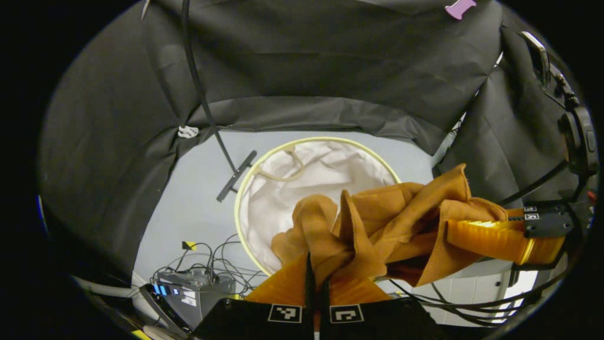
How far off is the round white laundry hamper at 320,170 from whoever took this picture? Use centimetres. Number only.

50.6

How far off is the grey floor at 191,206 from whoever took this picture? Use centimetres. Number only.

78.4

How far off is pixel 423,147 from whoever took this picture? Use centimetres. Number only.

103.0

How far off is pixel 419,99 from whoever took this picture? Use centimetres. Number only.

80.6

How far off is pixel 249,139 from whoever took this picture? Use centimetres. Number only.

95.6

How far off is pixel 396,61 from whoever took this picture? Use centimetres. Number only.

62.4

